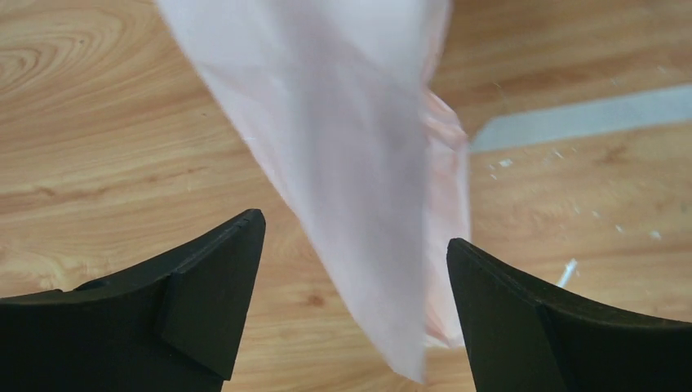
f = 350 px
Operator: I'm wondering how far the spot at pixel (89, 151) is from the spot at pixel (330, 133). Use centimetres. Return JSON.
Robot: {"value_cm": 22.3}
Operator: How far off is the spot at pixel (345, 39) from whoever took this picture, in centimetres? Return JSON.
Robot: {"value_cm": 24.9}
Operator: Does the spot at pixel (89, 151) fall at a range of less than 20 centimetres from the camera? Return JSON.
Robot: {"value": false}
